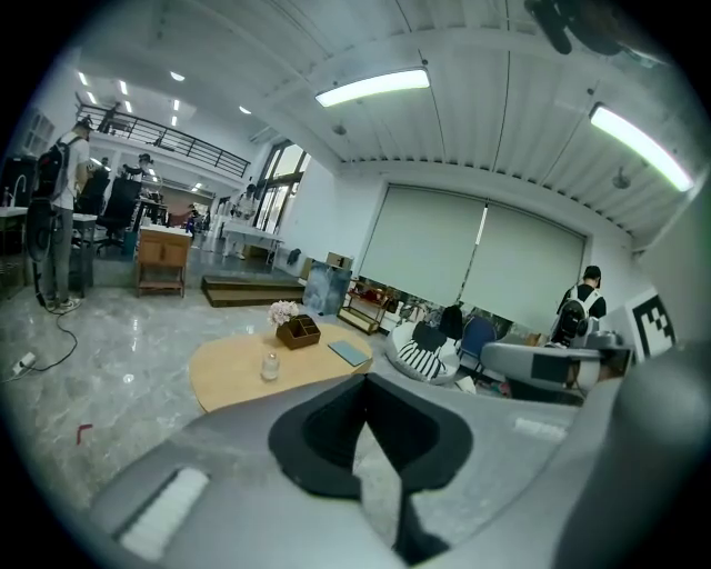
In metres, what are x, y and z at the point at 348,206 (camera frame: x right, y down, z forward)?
(-0.210, -1.489, 2.872)

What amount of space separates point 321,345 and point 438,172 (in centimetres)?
269.0

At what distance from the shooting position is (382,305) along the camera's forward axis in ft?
8.180

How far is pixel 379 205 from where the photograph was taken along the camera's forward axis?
2702 mm

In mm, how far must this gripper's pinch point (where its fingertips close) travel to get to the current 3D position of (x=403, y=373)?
1763

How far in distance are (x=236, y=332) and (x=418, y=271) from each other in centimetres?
244.1

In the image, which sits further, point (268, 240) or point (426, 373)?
point (268, 240)

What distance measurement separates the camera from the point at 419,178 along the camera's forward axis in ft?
7.258

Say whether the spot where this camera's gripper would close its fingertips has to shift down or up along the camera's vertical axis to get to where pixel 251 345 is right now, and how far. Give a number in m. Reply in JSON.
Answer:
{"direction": "down", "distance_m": 0.213}

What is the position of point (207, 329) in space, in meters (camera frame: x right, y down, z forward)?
(-1.374, 0.376, 1.183)

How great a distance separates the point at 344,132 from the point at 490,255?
98.16 inches

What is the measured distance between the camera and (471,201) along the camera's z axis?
208.8 cm

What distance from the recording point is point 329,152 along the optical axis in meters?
2.552

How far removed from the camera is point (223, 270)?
6.818ft

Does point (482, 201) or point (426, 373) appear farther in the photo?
point (482, 201)

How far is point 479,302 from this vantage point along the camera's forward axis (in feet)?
6.792

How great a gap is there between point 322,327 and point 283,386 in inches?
23.37

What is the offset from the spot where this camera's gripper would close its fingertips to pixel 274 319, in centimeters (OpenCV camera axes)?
(-40.7, 9.6, 62.5)

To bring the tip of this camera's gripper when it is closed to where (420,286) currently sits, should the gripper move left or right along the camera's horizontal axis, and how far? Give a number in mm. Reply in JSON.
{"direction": "right", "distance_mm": 912}

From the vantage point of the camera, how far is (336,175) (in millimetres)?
2990

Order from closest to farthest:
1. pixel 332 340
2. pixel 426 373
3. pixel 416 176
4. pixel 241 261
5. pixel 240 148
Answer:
pixel 332 340 < pixel 426 373 < pixel 416 176 < pixel 241 261 < pixel 240 148

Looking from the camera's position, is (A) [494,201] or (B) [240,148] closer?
(A) [494,201]

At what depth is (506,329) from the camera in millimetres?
1876

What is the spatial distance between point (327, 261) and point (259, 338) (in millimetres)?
2376

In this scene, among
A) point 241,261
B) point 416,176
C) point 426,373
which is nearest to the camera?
point 426,373

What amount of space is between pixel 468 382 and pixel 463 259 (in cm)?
162.5

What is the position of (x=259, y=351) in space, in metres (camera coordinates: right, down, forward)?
(-0.450, 0.287, 0.662)
